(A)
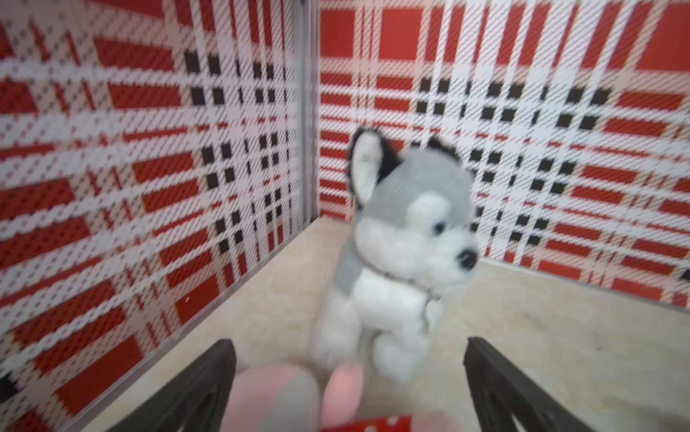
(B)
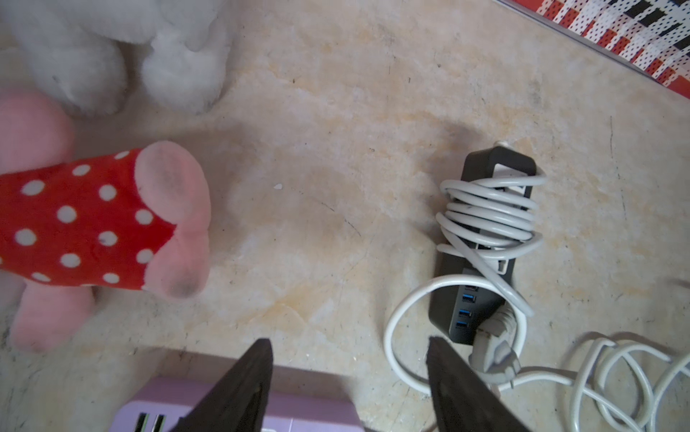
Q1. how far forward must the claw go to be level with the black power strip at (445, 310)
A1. approximately 9.0 centimetres

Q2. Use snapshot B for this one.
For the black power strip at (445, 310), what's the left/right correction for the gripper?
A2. right: 8.4 centimetres

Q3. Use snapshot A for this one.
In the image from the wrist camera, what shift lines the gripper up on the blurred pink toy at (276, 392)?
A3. left: 4.9 centimetres, then down: 8.7 centimetres

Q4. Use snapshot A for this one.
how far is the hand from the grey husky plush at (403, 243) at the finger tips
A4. approximately 9.6 centimetres

